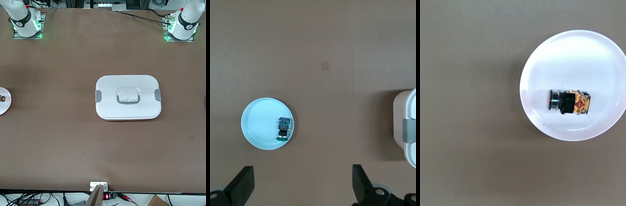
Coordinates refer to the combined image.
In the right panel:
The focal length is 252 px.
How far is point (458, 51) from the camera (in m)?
0.404
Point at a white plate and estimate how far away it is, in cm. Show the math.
Pixel: (576, 85)
Endpoints: (576, 30), (576, 141)
Apparent span = 141 - 30 = 111 px
True span ≈ 18.4 cm
Distance = focal length × true span / apparent span = 252 × 18.4 / 111 = 41.8 cm
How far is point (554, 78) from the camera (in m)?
0.421
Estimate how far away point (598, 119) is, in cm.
45.0
